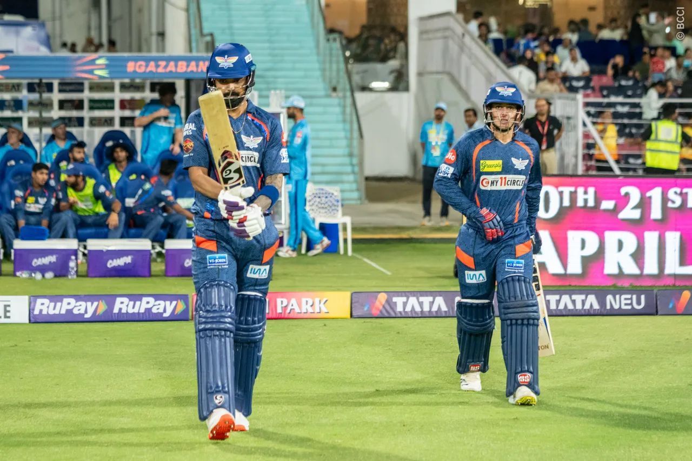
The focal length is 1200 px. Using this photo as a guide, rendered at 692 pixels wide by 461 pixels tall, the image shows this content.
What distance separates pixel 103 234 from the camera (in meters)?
15.8

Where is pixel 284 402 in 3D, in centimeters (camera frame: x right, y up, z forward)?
(-39, -110, 769)

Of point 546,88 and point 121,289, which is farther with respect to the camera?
point 546,88

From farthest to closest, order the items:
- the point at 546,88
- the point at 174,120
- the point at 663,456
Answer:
the point at 546,88
the point at 174,120
the point at 663,456

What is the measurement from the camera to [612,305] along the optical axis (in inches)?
453

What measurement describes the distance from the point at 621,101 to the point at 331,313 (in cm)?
1425

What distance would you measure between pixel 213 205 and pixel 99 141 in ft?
38.9

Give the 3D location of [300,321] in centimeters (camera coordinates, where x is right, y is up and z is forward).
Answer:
(-43, -87, 1136)

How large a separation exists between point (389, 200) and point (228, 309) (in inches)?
756

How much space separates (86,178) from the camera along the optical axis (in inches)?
627

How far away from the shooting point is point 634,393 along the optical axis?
8.02 m

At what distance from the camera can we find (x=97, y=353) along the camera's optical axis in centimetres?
956

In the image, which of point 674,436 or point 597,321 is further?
point 597,321

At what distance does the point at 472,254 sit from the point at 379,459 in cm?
208

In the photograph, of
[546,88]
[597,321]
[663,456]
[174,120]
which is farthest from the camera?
[546,88]

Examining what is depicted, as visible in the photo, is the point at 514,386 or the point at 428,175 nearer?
the point at 514,386

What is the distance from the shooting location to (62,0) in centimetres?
3609

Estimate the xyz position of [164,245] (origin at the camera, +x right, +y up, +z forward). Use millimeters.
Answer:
(-2306, -192, 15250)

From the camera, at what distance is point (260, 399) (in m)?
7.78

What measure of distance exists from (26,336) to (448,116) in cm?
1823

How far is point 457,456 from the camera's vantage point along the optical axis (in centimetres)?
628

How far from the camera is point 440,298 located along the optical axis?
11.1m

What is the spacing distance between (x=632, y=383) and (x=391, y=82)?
21.8 metres
